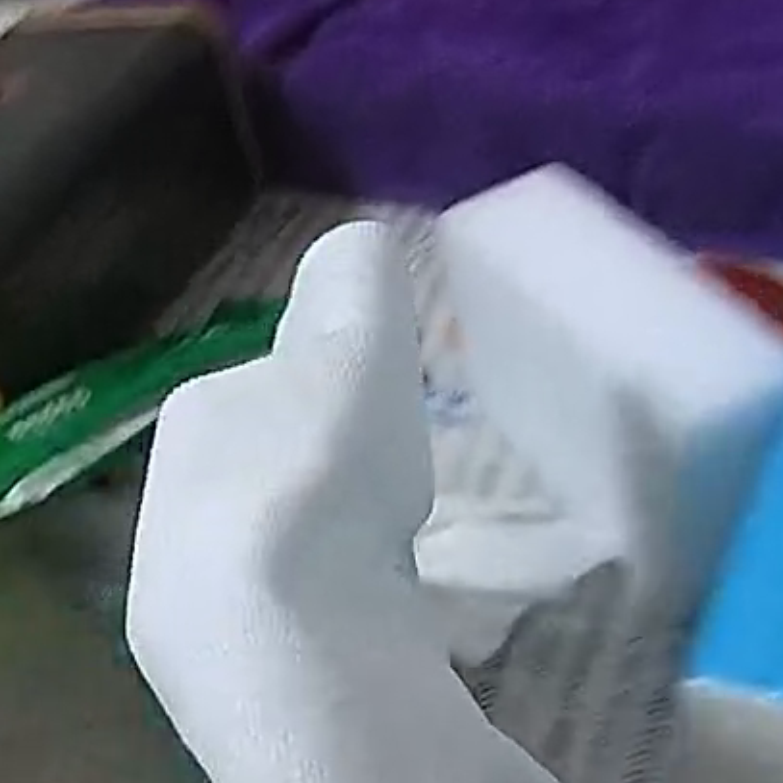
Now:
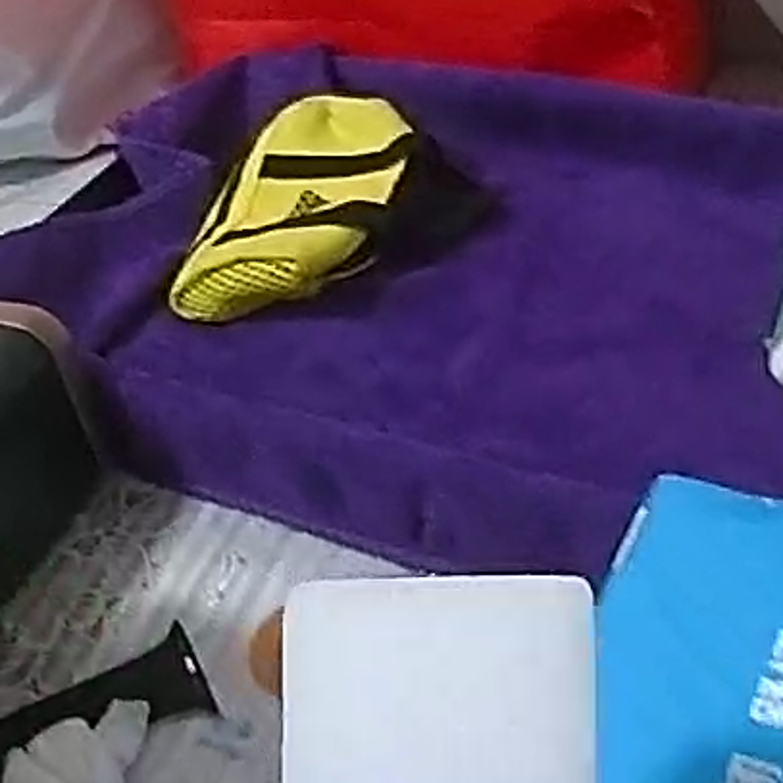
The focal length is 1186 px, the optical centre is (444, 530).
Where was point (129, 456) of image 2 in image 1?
[289, 166]
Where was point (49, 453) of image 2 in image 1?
[210, 149]
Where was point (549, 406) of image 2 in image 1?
[731, 105]
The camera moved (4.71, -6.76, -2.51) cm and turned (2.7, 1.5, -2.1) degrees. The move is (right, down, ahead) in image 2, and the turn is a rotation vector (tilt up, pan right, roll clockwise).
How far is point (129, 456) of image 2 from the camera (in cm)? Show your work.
Same point in image 1: (289, 166)
Lens distortion: too large to triangulate
Depth by eye: about 35.3 cm
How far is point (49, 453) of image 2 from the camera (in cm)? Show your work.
Same point in image 1: (210, 149)
Lens distortion: too large to triangulate
Depth by eye: about 32.9 cm
